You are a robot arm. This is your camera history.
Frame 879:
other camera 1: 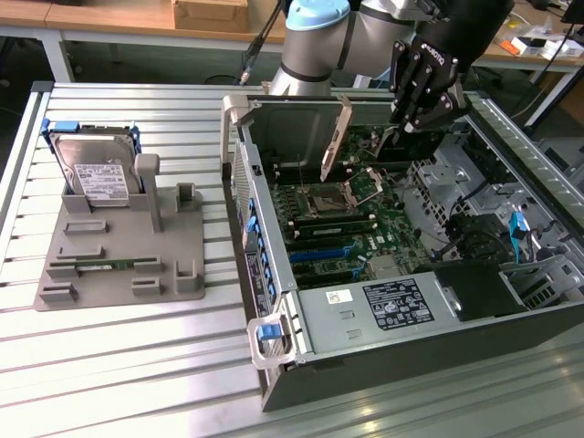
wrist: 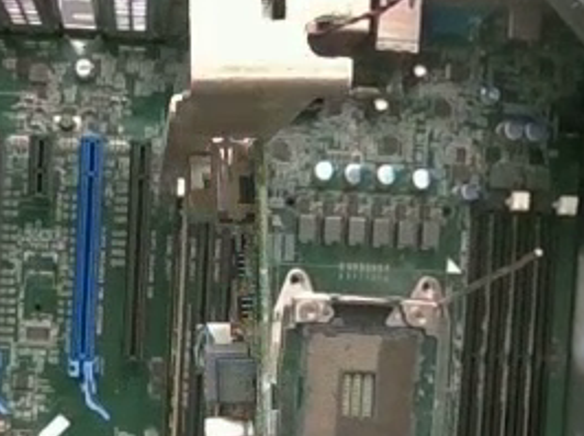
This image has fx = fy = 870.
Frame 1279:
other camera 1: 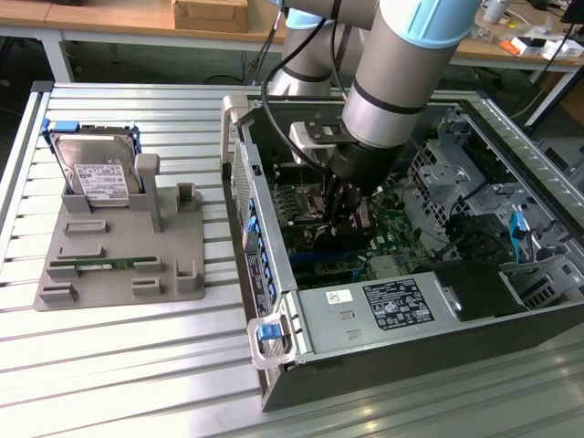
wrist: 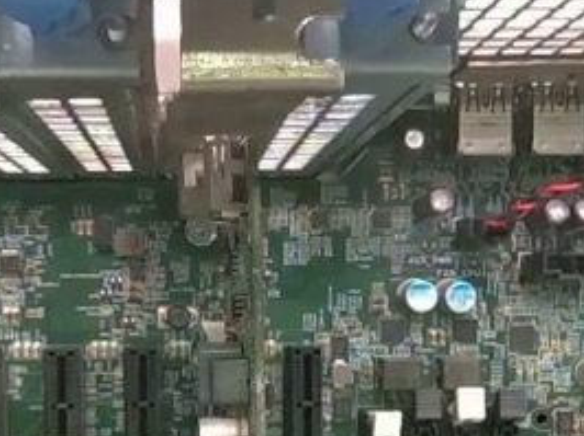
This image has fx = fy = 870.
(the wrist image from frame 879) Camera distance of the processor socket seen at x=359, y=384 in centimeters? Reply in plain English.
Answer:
The distance between the lens and the processor socket seen at x=359, y=384 is 36.4 centimetres.
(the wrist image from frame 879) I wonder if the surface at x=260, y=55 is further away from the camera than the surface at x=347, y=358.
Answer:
nope
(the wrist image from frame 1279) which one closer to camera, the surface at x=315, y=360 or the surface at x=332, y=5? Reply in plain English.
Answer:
Between the surface at x=332, y=5 and the surface at x=315, y=360, the nearer to the camera turns out to be the surface at x=332, y=5.
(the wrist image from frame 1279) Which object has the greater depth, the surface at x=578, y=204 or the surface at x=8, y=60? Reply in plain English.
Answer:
Between the surface at x=578, y=204 and the surface at x=8, y=60, the object deeper in the scene is the surface at x=578, y=204.
